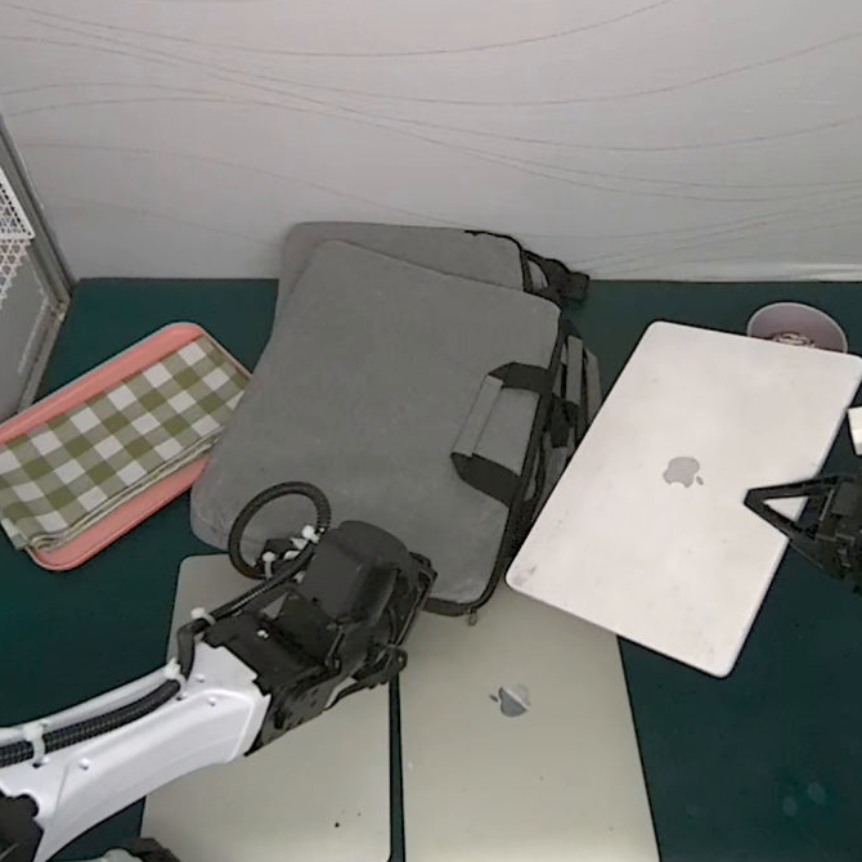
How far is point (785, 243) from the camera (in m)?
1.231
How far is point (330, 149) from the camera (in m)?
1.105
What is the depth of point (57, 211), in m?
1.164
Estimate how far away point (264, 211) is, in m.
1.163
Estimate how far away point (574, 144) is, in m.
1.110
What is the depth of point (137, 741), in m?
0.517
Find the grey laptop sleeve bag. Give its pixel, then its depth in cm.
(445, 409), 98.1 cm
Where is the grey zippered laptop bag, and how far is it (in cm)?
(501, 257), 116.0 cm
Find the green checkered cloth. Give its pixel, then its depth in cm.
(55, 476), 104.2 cm
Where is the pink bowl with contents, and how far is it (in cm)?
(808, 324), 114.3 cm
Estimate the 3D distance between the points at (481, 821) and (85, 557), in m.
0.476
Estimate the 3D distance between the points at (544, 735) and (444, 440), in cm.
29.7
